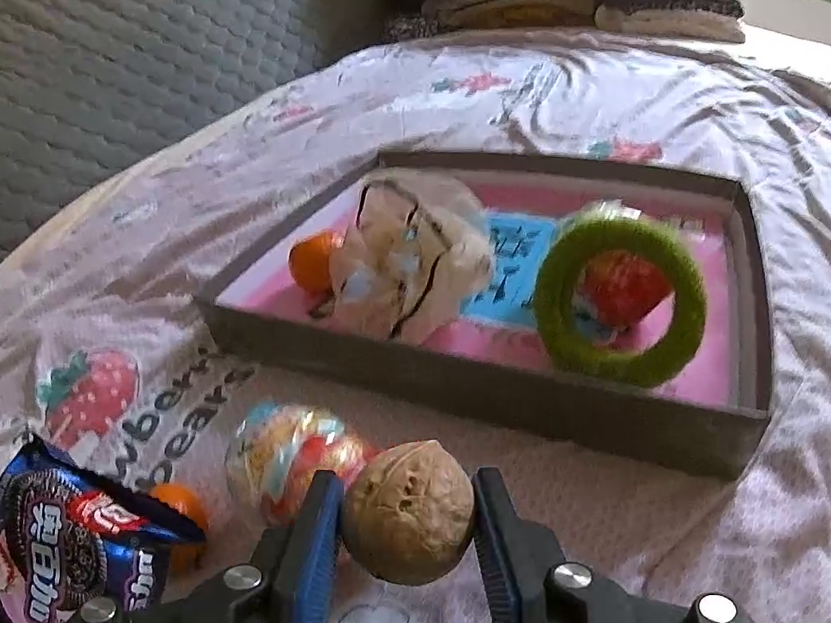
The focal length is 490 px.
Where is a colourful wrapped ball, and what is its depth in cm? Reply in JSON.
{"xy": [295, 466], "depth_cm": 14.8}
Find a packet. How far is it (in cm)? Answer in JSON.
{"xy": [68, 553], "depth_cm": 9.4}
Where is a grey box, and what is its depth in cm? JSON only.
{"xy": [495, 393], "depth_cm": 19.4}
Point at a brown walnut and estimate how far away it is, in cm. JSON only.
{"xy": [411, 512], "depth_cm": 10.1}
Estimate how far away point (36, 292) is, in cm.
39.9
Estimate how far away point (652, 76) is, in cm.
52.9
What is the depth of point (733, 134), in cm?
38.1
